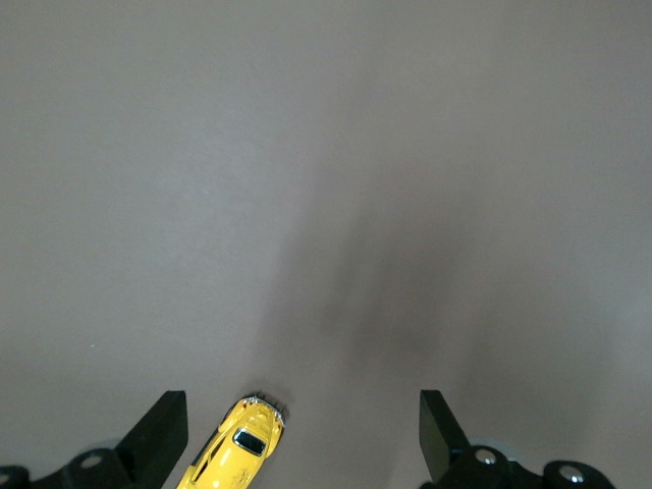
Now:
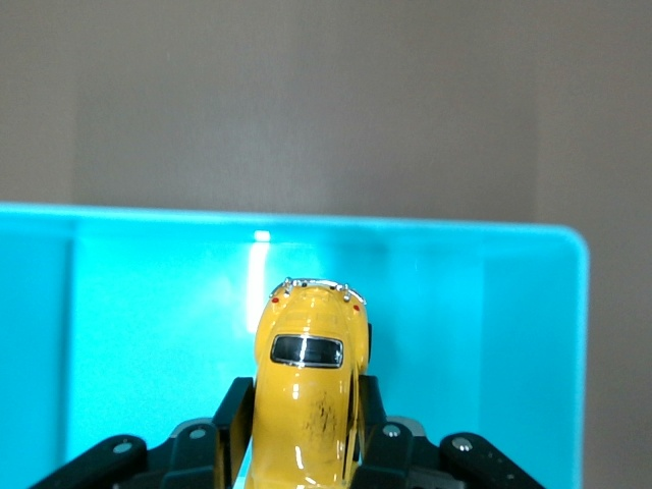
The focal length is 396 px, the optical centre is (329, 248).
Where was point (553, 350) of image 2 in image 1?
out of view
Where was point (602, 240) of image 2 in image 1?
out of view
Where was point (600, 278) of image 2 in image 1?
out of view
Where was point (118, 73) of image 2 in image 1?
[36, 354]
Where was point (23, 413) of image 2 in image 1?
out of view
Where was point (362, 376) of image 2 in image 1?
on the gripper
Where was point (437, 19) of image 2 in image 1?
[334, 381]
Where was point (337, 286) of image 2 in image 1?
moved
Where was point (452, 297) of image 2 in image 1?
out of view
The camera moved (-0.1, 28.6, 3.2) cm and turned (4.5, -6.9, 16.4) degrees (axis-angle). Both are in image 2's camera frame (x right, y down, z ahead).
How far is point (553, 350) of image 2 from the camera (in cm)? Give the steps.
Same point in image 1: out of view, so can't triangulate
Depth ≈ 20.7 cm
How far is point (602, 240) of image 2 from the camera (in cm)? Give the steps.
Same point in image 1: out of view, so can't triangulate
Depth ≈ 27.6 cm
